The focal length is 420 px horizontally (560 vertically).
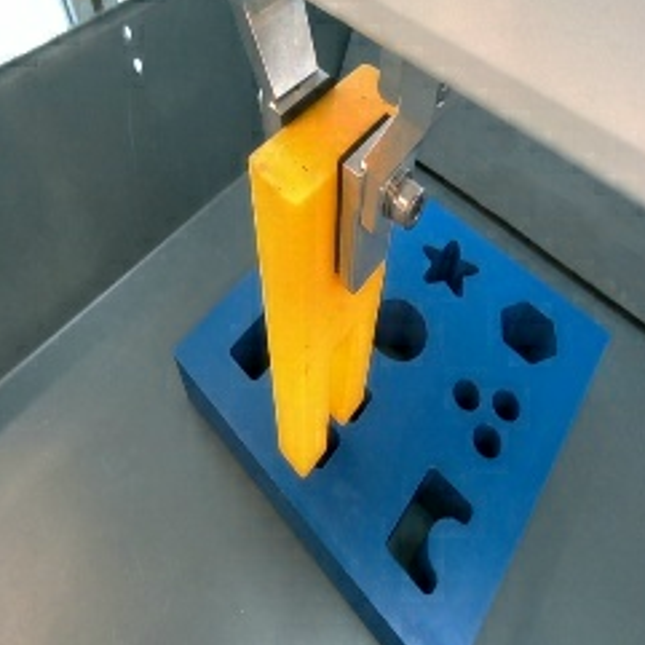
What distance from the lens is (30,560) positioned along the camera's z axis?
27.2cm

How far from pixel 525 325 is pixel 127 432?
0.317 meters

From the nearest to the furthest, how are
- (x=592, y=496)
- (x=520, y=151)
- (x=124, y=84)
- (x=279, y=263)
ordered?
(x=279, y=263), (x=592, y=496), (x=124, y=84), (x=520, y=151)

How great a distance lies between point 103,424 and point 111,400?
0.016 meters

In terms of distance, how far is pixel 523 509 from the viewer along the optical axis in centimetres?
25.3

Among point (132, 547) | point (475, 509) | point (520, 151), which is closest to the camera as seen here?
point (475, 509)

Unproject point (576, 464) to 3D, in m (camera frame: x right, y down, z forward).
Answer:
(0.192, 0.081, 0.320)

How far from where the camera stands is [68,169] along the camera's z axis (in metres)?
0.320

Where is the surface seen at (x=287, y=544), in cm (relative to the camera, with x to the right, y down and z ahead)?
(-2.4, 11.4, 28.5)

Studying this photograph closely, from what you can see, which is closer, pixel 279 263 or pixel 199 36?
pixel 279 263

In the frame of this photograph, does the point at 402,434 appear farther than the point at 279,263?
Yes

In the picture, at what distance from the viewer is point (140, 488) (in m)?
0.298

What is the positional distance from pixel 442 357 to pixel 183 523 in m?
0.203

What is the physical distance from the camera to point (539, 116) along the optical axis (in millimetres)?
67

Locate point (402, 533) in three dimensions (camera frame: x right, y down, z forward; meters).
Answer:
(0.055, 0.110, 0.290)

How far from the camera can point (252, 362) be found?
0.329 metres

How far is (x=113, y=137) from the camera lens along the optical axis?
33.8 cm

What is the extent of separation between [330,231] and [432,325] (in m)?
0.197

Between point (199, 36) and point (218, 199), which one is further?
point (218, 199)

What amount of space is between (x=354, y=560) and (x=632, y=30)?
0.222 metres

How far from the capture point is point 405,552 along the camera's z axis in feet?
0.932

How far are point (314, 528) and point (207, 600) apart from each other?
3.43 inches

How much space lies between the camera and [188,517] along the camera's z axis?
0.290 m
